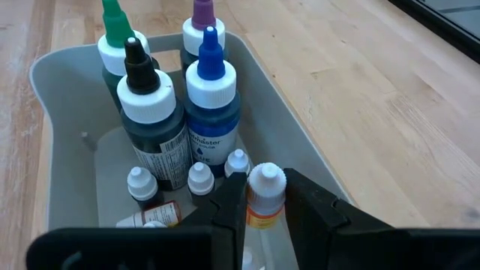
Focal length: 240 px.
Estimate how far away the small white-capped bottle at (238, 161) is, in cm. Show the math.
Real span: about 1.6 cm
Edges: (225, 164), (248, 160)
Span in pixels = sqrt((248 - 225)^2 + (164 - 160)^2) = 23 px
Depth = focal length * real span / span in pixels = 240 * 1.6 / 23 = 16.7 cm
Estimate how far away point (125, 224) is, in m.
0.153
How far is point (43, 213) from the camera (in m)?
0.171
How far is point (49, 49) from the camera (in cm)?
27.6
